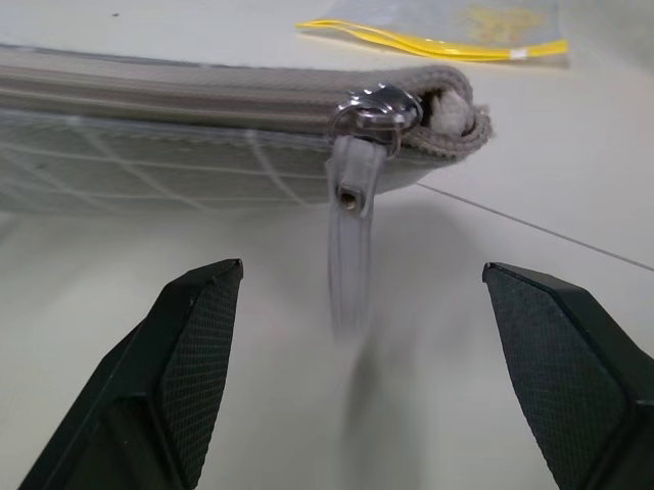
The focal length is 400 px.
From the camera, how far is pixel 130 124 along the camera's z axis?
3.49 inches

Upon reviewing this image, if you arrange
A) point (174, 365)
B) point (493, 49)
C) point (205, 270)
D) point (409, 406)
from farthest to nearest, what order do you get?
1. point (493, 49)
2. point (409, 406)
3. point (205, 270)
4. point (174, 365)

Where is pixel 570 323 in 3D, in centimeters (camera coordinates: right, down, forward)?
(4.2, 1.3, 6.7)

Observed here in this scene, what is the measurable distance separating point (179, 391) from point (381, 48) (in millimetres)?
288

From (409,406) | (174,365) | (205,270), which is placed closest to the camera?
(174,365)

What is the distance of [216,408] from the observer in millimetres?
79

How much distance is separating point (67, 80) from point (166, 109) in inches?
0.82

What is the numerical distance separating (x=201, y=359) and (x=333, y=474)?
88 mm

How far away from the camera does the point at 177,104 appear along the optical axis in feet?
0.275

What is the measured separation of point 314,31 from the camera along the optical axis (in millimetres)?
308

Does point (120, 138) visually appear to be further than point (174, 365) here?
Yes

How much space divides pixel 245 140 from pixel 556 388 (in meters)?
0.080

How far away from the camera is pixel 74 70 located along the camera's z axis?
0.082 metres

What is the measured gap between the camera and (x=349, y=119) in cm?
8.0

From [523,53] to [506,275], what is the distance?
263 mm

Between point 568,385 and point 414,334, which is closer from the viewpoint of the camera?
point 568,385

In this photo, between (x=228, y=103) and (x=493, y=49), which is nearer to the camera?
(x=228, y=103)

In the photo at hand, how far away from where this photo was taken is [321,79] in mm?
80

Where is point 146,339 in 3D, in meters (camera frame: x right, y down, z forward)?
(-0.028, 0.015, 0.064)

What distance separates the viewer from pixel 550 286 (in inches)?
2.98

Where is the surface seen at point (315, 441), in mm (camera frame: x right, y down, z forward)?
(-2, 69, 140)

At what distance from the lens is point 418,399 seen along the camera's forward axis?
149 mm

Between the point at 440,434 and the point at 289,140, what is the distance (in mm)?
115
